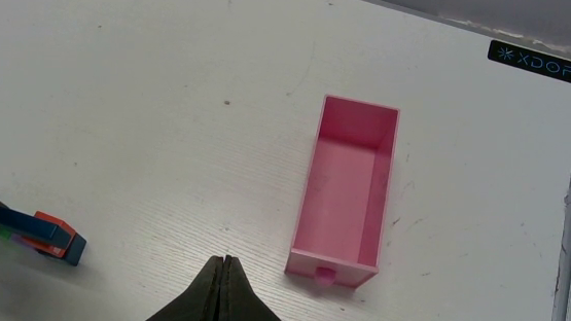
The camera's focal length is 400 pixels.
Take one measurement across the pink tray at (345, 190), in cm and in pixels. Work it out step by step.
Real size: about 17.5 cm
Opposite edges: (329, 280), (369, 104)
Size in pixels = sqrt((369 - 329)^2 + (280 - 104)^2) = 180 px
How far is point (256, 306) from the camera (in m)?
0.10
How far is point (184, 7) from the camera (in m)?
0.53
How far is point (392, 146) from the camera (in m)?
0.38
